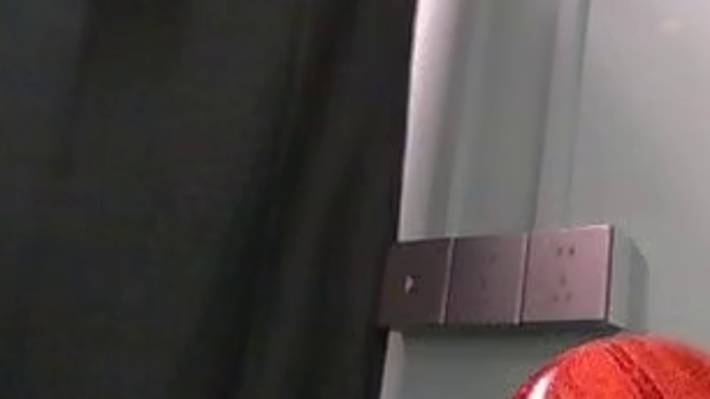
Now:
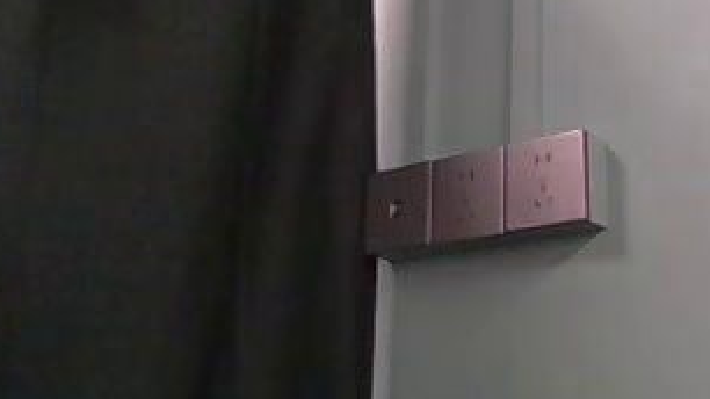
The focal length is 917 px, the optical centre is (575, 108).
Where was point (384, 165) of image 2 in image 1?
[405, 236]
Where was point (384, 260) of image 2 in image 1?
[396, 333]
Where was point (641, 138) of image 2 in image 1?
[668, 238]
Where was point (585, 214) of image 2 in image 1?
[604, 314]
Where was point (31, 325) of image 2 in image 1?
[33, 376]
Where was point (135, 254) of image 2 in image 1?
[146, 308]
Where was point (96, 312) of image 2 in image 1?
[100, 366]
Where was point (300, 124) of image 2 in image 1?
[325, 185]
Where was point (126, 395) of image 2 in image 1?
out of view
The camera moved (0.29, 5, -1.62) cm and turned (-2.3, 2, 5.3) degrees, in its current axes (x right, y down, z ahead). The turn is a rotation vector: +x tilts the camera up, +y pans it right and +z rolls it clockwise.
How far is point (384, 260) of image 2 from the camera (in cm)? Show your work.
Match in image 1: (396, 333)
Lens distortion: small
Corrected for the turn = (396, 333) rotated by (2.3, -2, -5.3) degrees = (384, 313)
Disparity in y = 313 - 260 = 53 px
Pixels from centre = 313 - 108 = 205 px
Depth = (focal length * move down - pixels from centre * move ahead) / disparity = (917 * 5 - 205 * (-1.62)) / 53 = (4585 - (-332.1)) / 53 = 4917.1 / 53 = 92.8 cm
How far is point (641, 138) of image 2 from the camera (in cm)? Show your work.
Match in image 1: (668, 238)
Lens distortion: small
Corrected for the turn = (668, 238) rotated by (2.3, -2, -5.3) degrees = (645, 193)
Disparity in y = 193 - 138 = 55 px
Pixels from centre = 193 - 108 = 85 px
Depth = (focal length * move down - pixels from centre * move ahead) / disparity = (917 * 5 - 85 * (-1.62)) / 55 = (4585 - (-137.7)) / 55 = 4722.7 / 55 = 85.9 cm
